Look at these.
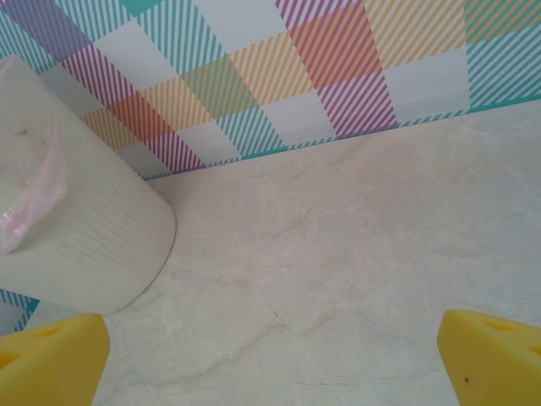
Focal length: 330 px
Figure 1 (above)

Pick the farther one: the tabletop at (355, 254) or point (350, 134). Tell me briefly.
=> The more distant is point (350, 134).
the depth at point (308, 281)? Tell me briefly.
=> Depth: 376 millimeters.
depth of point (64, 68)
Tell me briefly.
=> Approximately 509 millimeters.
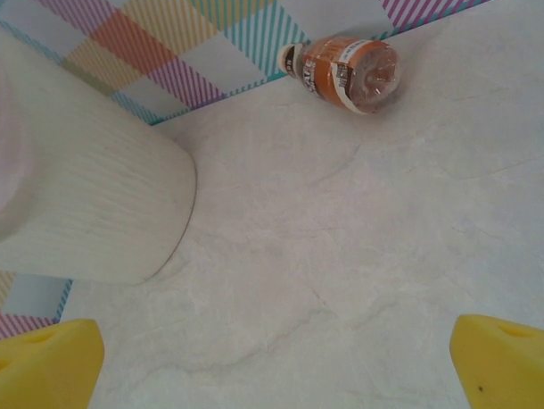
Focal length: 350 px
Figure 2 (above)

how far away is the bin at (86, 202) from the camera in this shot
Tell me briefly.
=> Depth: 346 millimeters.
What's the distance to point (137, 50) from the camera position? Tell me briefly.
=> It's about 470 millimeters away.
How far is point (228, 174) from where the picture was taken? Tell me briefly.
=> Looks like 436 millimeters.
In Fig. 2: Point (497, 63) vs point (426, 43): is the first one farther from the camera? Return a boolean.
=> false
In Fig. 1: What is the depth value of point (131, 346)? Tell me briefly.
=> Roughly 449 millimeters from the viewpoint.
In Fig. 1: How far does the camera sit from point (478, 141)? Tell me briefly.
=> It's 371 millimeters away.
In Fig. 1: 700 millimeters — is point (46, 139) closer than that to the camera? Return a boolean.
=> true
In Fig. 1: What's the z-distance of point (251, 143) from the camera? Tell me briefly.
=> It's 557 millimeters away.
